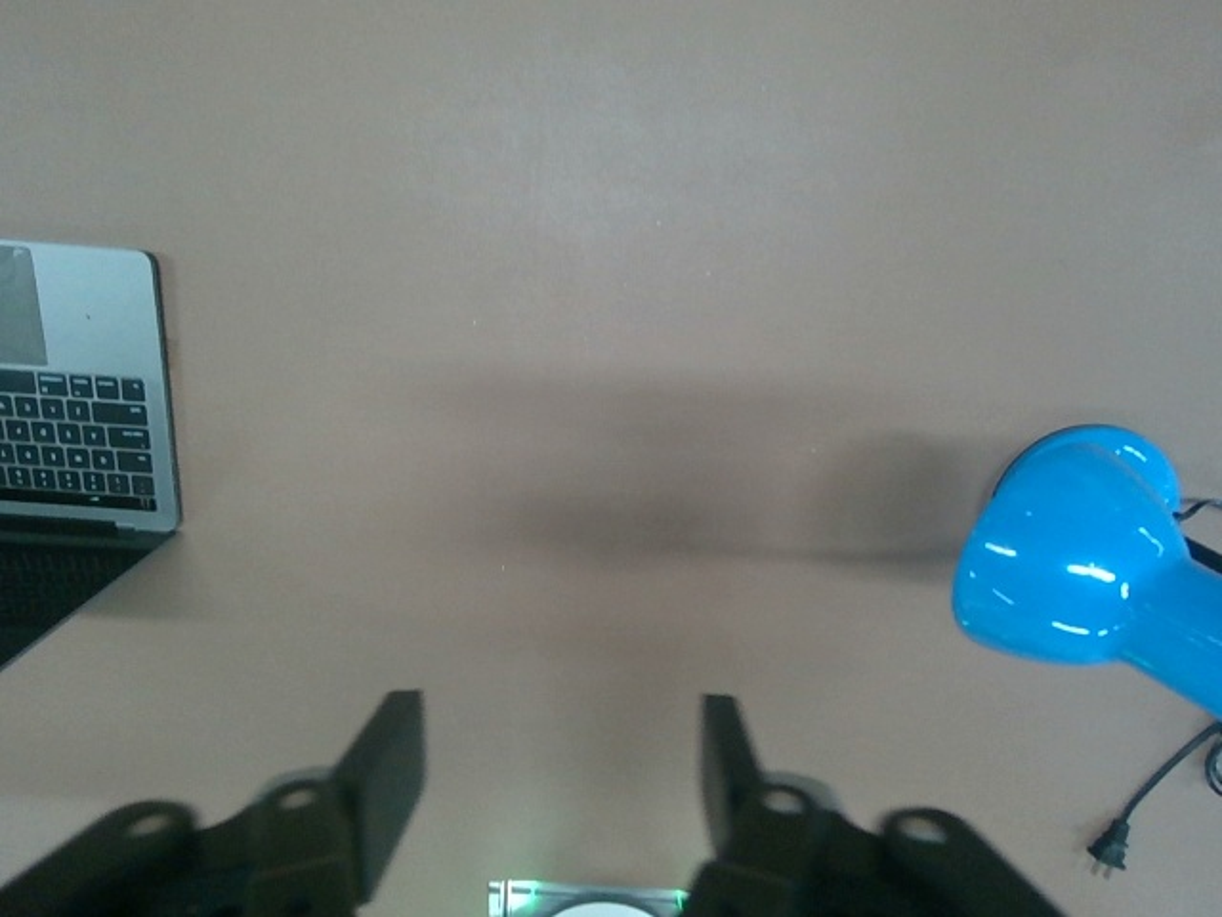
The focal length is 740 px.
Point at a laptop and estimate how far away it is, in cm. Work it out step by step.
Position in the image: (86, 430)
Edges: (90, 247), (90, 597)
Size in pixels = 597 - 247 = 350 px
True size ≈ 24.2 cm
Distance from the camera = focal length × true size / size in pixels = 740 × 24.2 / 350 = 51.2 cm
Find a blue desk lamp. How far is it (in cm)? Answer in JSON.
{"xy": [1079, 568], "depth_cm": 32.2}
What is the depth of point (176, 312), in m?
0.53
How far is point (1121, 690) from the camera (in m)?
0.61
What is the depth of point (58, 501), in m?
0.56
